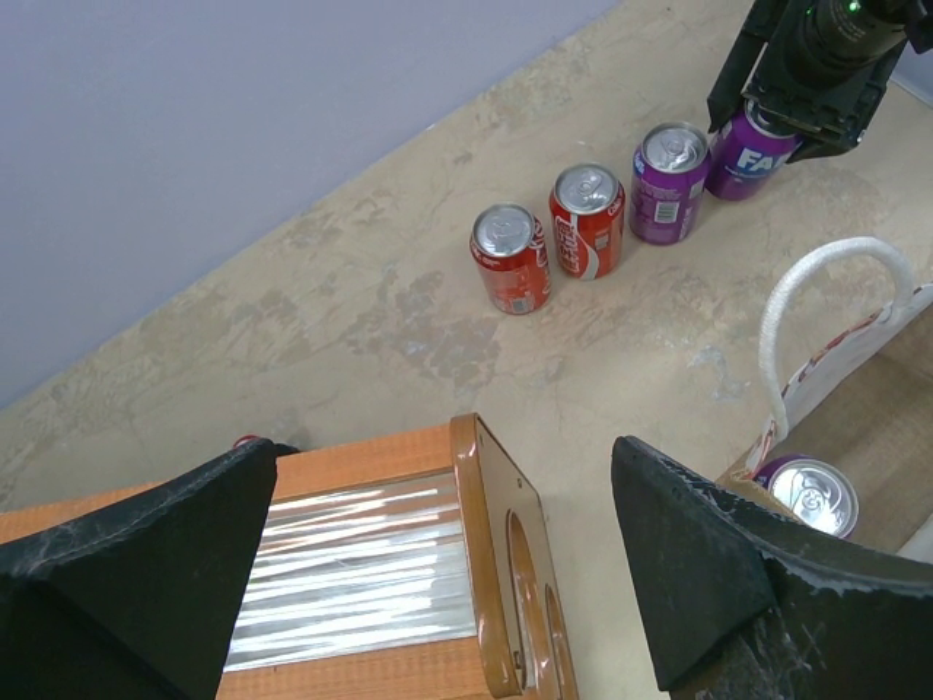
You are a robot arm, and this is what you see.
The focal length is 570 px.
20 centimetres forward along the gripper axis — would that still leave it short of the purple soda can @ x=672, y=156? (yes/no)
Yes
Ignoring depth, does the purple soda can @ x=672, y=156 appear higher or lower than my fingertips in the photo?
Higher
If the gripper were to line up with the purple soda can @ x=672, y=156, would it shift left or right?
Right
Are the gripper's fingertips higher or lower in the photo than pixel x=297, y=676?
Higher
